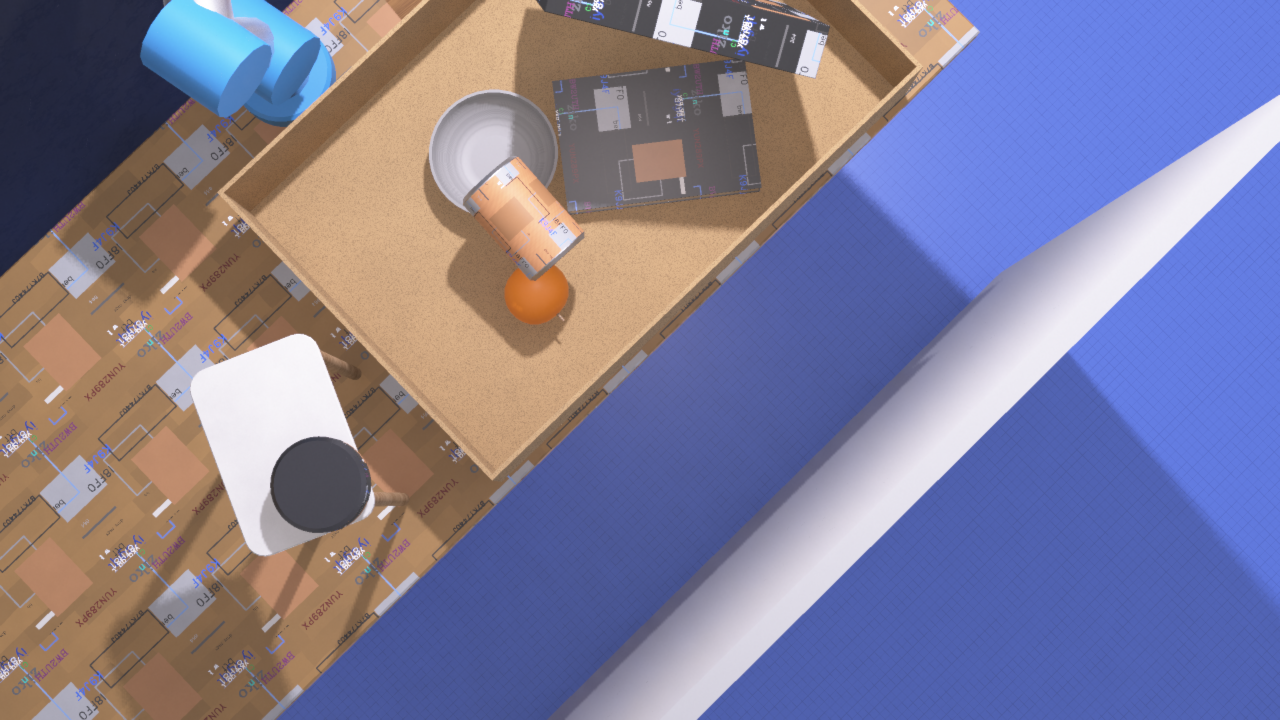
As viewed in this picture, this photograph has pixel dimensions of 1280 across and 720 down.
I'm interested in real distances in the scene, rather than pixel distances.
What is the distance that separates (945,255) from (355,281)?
108.2 cm

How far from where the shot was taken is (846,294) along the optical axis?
2607mm

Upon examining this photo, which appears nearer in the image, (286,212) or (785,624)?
(785,624)

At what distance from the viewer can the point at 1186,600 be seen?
256.9 centimetres

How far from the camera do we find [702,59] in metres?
1.87

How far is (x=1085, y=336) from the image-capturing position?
8.535ft

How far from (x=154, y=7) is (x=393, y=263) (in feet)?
2.05

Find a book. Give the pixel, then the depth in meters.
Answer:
(656, 136), 1.838 meters

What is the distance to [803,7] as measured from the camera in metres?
1.87

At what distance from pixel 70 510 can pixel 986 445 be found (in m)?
1.35

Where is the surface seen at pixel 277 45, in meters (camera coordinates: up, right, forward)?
(0.308, -0.355, 1.697)

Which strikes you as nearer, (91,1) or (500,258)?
(500,258)

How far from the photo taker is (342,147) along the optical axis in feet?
6.10

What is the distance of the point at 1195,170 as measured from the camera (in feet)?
4.97

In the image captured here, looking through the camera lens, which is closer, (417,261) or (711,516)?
(417,261)

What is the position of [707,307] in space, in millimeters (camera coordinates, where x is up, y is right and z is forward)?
(79, 101, 2605)

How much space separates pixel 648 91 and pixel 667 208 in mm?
126

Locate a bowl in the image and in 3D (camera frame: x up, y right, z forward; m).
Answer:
(489, 141), at (0.234, -0.161, 1.857)

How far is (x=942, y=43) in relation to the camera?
187.2 cm
